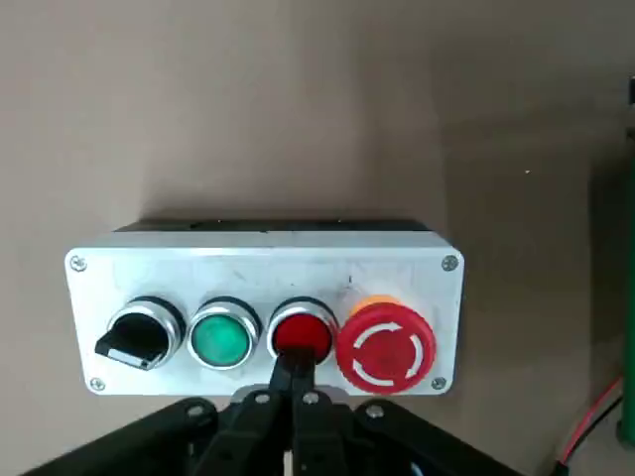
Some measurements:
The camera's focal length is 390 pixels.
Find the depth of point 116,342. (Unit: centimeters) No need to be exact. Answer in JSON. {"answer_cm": 15}
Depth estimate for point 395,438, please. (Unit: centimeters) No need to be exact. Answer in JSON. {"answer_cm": 9}
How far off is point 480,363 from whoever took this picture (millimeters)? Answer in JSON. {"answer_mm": 246}
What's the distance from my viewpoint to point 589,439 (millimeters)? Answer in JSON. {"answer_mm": 260}
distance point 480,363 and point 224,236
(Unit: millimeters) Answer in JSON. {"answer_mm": 182}
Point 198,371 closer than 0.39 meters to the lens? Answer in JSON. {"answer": true}
